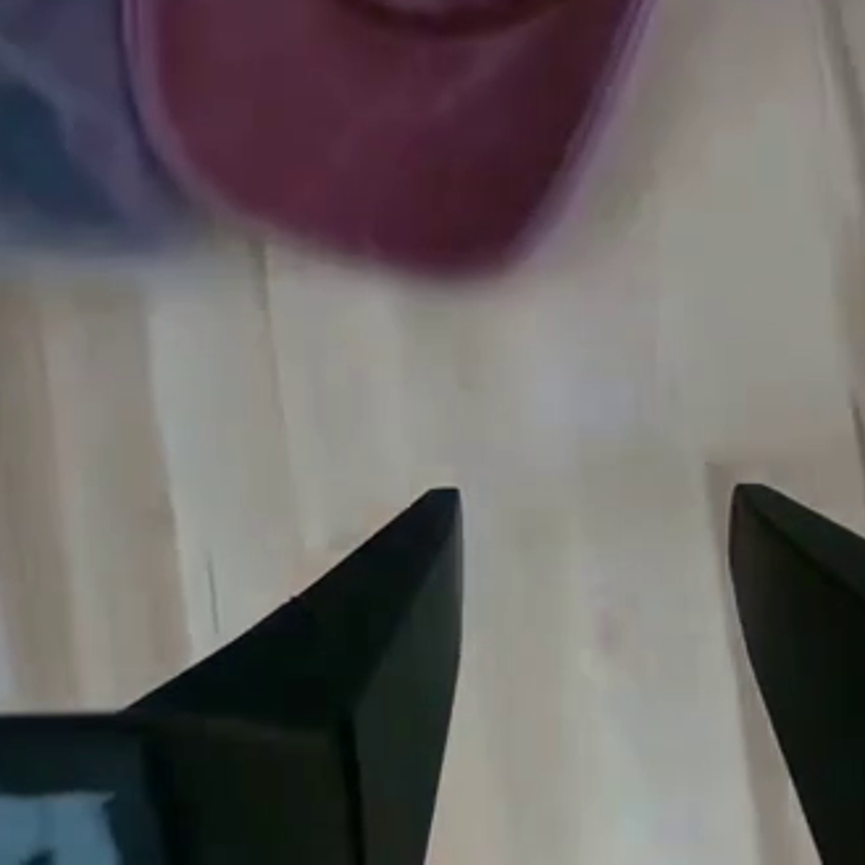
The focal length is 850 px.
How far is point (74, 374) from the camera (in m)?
0.30
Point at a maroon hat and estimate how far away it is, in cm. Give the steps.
Location: (374, 59)
Edge pixels: (140, 95), (611, 95)
Size in pixels = 611 − 140 = 471 px
Physical size ≈ 13.7 cm
Depth = focal length × physical size / size in pixels = 850 × 13.7 / 471 = 24.7 cm
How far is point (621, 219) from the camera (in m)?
0.26
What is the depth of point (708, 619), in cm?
25.2
